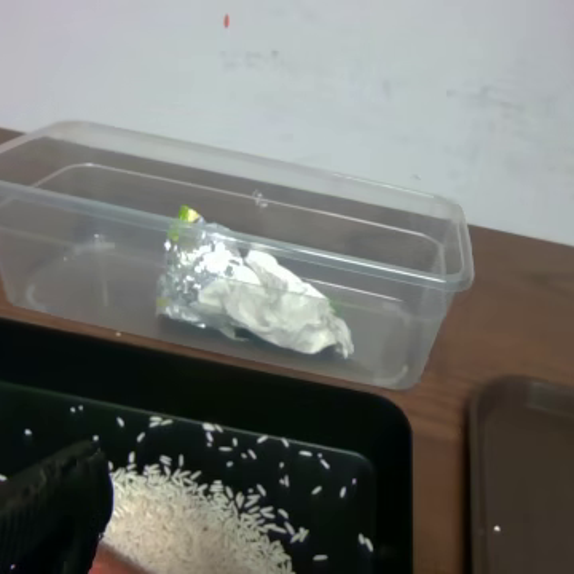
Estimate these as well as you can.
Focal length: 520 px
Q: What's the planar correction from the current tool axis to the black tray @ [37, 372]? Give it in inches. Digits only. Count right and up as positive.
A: [-7.0, -4.0]
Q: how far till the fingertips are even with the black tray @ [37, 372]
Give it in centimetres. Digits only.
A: 17.2
